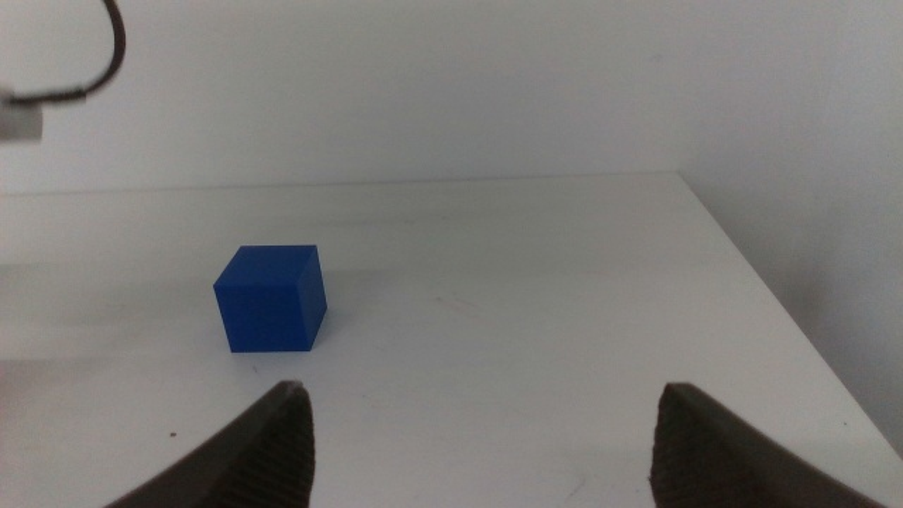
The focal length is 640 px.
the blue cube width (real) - 7.0cm
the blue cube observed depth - 39.1cm
